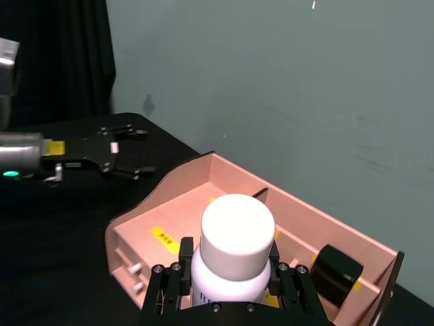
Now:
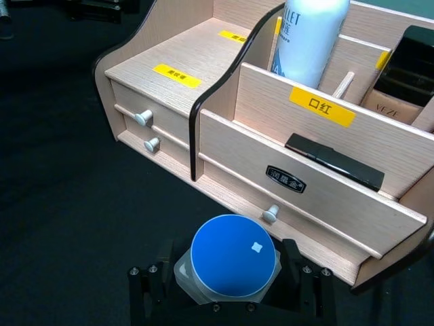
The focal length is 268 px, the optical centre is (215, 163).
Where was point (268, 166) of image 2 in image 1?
out of view
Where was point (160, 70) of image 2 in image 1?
[154, 232]
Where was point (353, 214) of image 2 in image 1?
out of view
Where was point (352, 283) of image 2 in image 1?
out of view
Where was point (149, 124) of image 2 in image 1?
[137, 273]
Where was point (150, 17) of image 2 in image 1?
[156, 190]
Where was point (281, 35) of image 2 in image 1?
hidden
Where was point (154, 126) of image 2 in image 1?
[140, 275]
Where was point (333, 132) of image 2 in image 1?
hidden
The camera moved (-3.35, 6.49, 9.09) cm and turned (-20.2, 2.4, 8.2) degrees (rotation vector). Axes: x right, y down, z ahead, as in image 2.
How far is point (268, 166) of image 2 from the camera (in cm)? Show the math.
In image 1: out of view, so can't triangulate
Depth ≈ 19.3 cm
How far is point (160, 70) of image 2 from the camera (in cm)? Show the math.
In image 1: (154, 232)
Lens distortion: small
Corrected for the turn = (154, 232) rotated by (20.2, -2.4, -8.2) degrees = (148, 145)
Parallax in y = 145 - 70 = 75 px
Pixels from centre = 145 - 163 = -18 px
Depth = (focal length * move down - pixels from centre * move ahead) / parallax = (268 * 6.49 - (-18) * 9.09) / 75 = (1739.32 - (-163.62)) / 75 = 1902.94 / 75 = 25.4 cm
